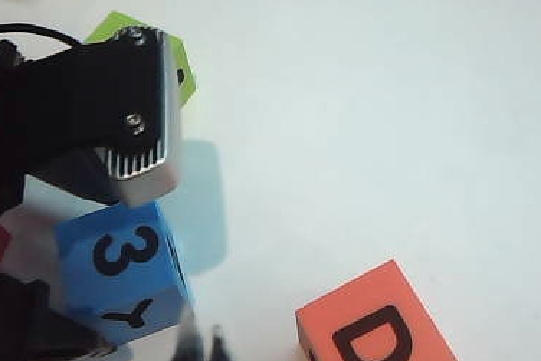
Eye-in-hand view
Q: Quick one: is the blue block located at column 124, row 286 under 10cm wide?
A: yes
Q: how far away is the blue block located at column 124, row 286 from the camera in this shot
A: 0.299m
